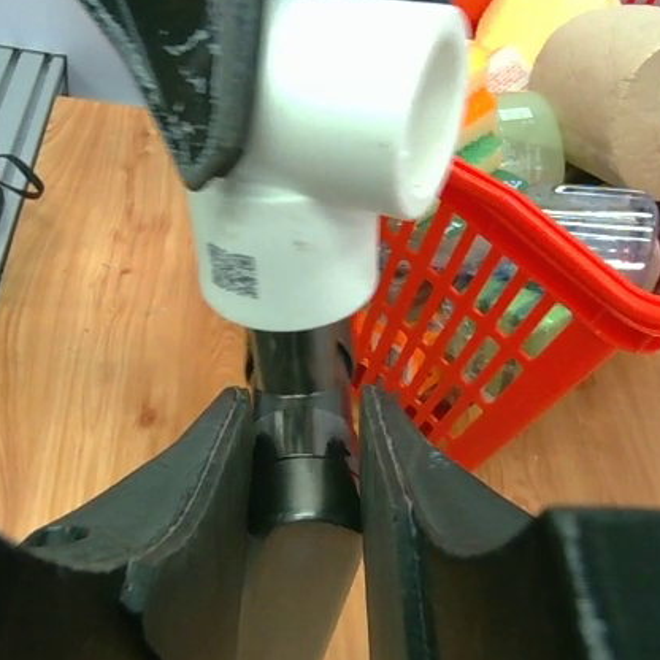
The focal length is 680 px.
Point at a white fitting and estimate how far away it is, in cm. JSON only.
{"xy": [360, 80], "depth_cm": 9.7}
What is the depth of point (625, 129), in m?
0.39
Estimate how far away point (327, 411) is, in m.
0.14
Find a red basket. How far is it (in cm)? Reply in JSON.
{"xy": [449, 356], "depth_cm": 37.9}
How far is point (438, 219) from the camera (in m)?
0.33
